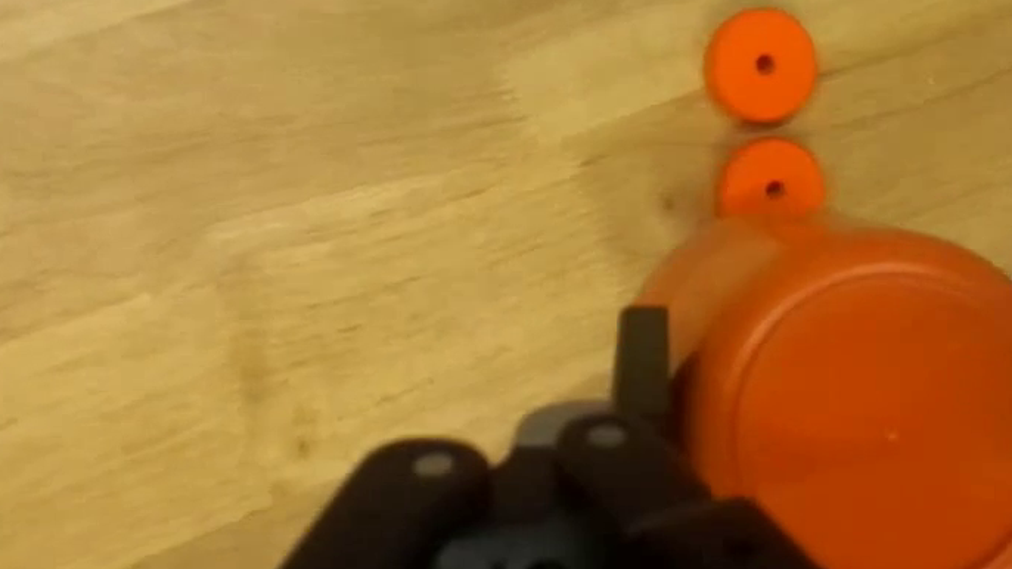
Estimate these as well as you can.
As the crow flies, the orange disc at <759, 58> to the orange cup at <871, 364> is 22.5 centimetres.
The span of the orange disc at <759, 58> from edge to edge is 3.7 centimetres.
